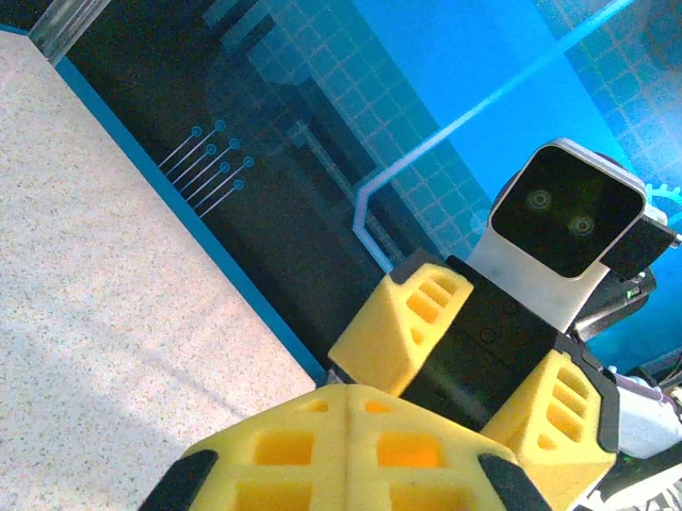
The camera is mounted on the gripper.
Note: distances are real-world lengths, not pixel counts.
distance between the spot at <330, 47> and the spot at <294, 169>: 195 mm
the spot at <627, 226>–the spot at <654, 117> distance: 582 mm
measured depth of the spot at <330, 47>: 627 mm
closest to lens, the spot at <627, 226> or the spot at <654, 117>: The spot at <627, 226>
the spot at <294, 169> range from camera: 691 mm
